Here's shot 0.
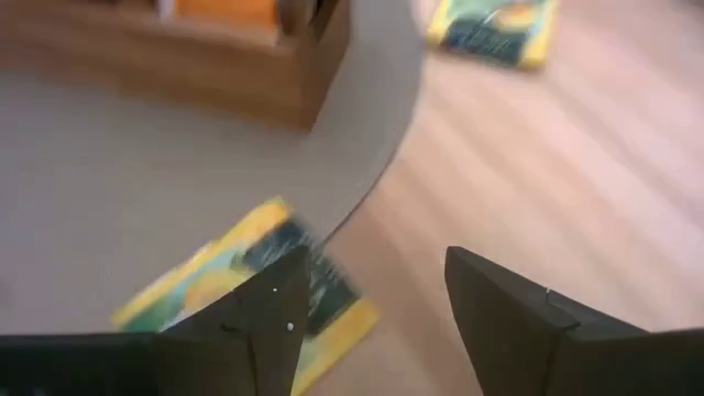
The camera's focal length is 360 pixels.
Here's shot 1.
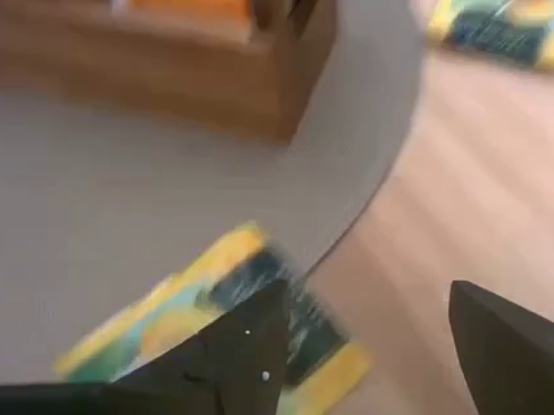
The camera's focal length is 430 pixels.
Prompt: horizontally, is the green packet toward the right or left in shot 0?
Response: right

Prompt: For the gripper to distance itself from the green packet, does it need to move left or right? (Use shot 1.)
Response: left

